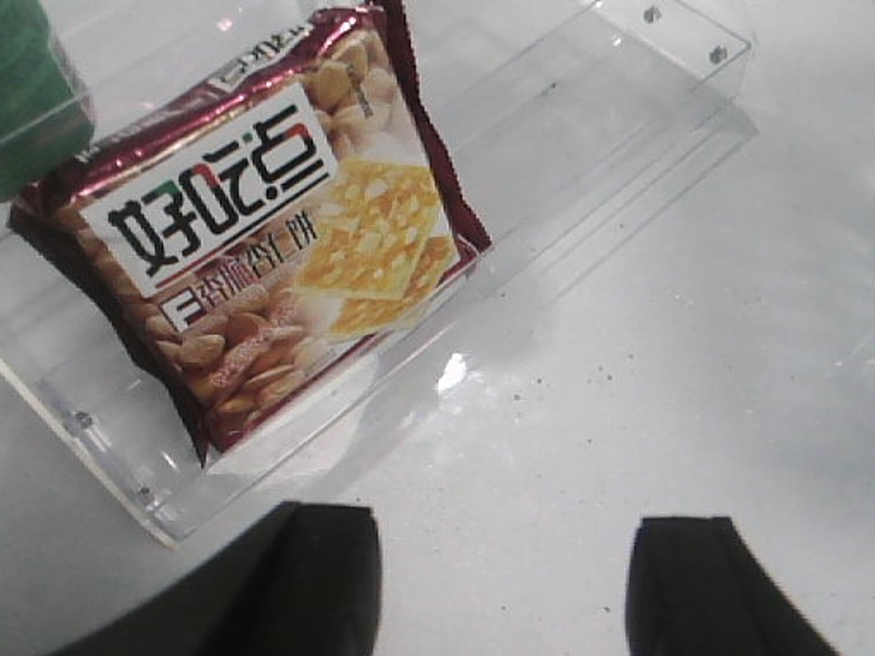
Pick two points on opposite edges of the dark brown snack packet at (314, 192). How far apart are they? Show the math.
Physical size ≈ 13.4 cm
Opposite edges: (114, 326), (427, 117)
Size in the image = √((427 - 114)² + (326 - 117)²) = 376 px
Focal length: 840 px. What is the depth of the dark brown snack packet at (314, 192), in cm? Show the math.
Distance = focal length × physical size / size in the image = 840 × 13.4 / 376 = 29.9 cm
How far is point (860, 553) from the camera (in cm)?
32.3
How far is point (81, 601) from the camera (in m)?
0.317
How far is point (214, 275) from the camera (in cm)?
28.4
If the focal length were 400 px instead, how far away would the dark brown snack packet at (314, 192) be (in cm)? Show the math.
Distance = focal length × physical size / size in the image = 400 × 13.4 / 376 = 14.3 cm
